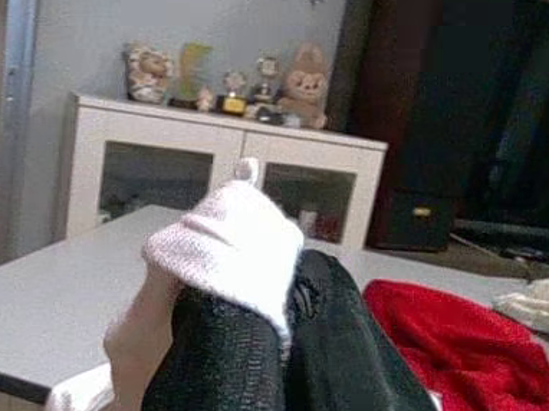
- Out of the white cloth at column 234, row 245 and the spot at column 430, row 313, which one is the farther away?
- the spot at column 430, row 313
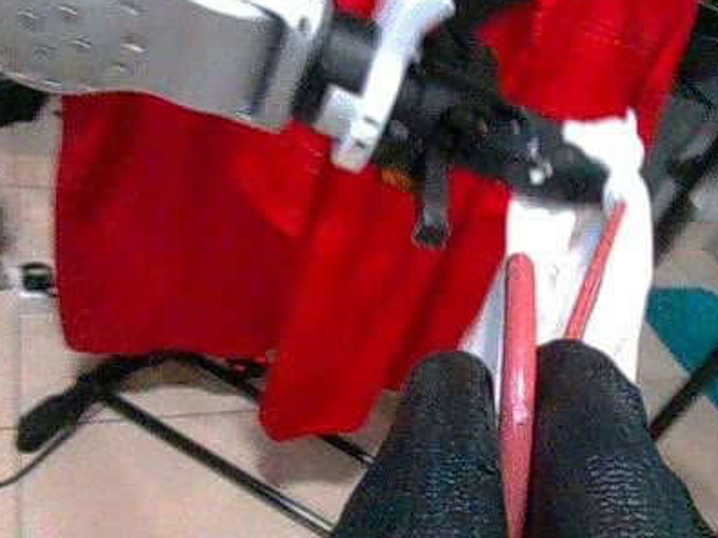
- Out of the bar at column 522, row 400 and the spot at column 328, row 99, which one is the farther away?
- the spot at column 328, row 99
